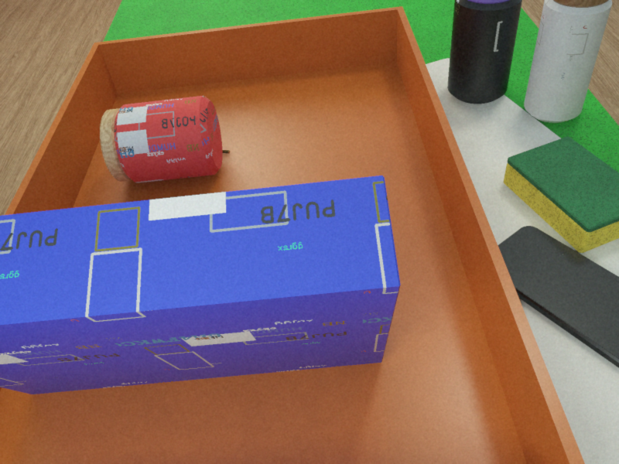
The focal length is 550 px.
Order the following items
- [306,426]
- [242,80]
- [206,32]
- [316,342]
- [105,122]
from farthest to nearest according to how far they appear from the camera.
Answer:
[242,80], [206,32], [105,122], [306,426], [316,342]

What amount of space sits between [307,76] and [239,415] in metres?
0.486

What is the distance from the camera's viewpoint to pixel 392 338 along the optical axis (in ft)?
1.425

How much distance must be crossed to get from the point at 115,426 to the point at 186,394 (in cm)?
5.4

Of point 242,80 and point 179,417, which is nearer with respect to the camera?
point 179,417

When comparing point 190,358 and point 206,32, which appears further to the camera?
point 206,32

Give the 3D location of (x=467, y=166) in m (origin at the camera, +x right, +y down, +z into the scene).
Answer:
(0.166, -0.069, 0.578)

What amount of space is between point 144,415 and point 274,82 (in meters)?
0.478

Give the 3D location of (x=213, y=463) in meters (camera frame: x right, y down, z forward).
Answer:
(-0.066, 0.159, 0.378)

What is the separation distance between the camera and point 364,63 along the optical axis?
2.434 feet

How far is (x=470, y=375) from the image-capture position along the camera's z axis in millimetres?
405

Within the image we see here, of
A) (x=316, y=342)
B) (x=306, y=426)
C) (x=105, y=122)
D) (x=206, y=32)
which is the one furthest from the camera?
(x=206, y=32)

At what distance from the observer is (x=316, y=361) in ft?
1.299

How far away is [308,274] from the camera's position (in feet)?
0.824

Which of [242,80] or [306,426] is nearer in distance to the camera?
[306,426]

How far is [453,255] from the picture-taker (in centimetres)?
48.9

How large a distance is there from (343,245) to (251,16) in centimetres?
75.2

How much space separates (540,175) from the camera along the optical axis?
1.668ft

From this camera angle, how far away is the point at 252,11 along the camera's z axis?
92.1 centimetres

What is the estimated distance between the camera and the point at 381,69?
2.404ft

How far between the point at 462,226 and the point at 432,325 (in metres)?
0.090

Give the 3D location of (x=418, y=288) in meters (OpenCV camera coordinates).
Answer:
(0.093, 0.048, 0.467)

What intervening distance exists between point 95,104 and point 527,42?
57.7cm
